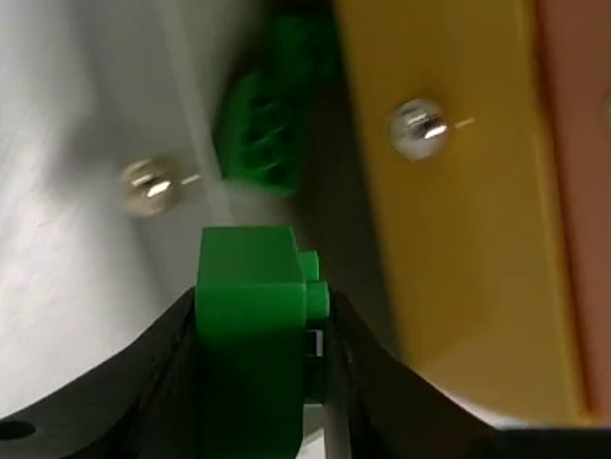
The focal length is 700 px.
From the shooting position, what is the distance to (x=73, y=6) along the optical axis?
0.298m

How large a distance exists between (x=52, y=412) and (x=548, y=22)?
0.168 meters

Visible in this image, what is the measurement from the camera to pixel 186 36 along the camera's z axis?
326 millimetres

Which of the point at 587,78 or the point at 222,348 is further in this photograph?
the point at 587,78

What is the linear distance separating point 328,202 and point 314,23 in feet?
0.275

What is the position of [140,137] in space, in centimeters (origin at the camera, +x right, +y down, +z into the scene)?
(-7.6, -4.3, 32.0)

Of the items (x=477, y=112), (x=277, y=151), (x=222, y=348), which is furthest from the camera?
(x=277, y=151)

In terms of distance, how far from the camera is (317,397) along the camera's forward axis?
0.131 m

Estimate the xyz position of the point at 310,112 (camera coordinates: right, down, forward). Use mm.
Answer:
(2, -54, 322)

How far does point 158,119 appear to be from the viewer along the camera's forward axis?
1.062 ft

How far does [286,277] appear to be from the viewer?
125 mm

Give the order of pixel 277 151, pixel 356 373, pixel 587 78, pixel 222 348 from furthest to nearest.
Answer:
pixel 277 151 > pixel 587 78 > pixel 222 348 > pixel 356 373

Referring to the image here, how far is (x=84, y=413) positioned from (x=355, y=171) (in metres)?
0.268

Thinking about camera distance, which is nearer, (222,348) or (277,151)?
(222,348)

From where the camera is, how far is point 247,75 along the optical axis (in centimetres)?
31.5

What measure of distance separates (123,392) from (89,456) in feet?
0.081

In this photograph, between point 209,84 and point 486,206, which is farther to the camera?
point 209,84

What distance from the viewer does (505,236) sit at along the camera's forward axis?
22.3 centimetres

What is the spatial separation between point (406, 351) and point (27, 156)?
0.178 m

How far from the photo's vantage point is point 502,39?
0.665 ft

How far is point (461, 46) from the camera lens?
0.705 ft

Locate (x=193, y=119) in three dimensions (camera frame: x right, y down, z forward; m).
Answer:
(-0.053, -0.052, 0.330)

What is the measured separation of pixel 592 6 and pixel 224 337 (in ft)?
0.437
